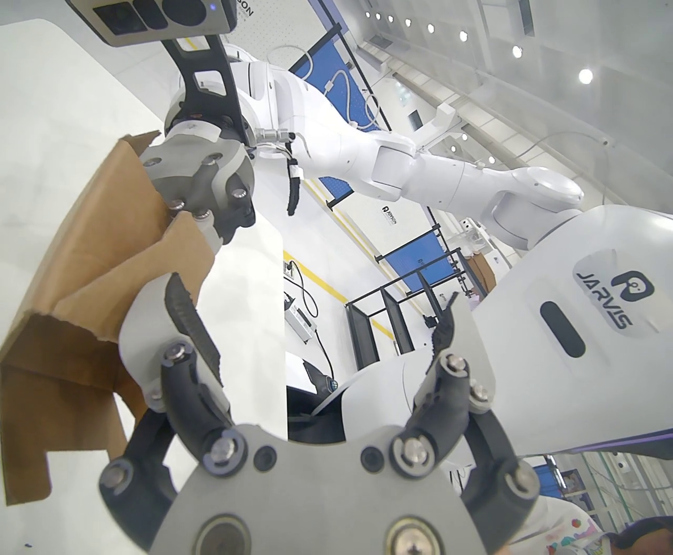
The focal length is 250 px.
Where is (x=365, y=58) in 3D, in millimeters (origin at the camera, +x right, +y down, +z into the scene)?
(829, -4277, 4614)

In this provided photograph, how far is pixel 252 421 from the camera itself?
357mm

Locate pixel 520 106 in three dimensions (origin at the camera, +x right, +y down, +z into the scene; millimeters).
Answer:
(3270, -2875, 3861)

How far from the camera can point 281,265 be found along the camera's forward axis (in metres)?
0.645

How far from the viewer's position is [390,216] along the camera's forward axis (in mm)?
3807

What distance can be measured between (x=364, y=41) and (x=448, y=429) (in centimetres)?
689.3

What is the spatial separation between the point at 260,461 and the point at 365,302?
9.167 feet

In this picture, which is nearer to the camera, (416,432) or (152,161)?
(416,432)

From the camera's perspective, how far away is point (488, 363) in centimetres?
8.6

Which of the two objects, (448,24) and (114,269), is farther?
(448,24)

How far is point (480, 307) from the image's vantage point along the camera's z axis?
412 millimetres

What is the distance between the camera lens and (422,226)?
3917 mm

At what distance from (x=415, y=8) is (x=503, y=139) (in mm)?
2868

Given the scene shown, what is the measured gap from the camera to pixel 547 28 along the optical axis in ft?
9.108

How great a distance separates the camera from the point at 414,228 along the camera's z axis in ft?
12.980

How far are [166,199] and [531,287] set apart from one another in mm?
407

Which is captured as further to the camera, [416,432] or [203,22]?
[203,22]

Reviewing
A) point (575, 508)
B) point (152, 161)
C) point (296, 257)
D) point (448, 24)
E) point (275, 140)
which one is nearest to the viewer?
point (152, 161)

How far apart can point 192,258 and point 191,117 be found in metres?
0.133

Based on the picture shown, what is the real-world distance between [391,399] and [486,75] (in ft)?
18.968

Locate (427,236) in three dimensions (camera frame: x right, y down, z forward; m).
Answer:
(1.698, -0.734, 4.034)

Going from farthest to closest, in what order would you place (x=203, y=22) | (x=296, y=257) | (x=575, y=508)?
(x=296, y=257) > (x=575, y=508) > (x=203, y=22)

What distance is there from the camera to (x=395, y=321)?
2.032 m
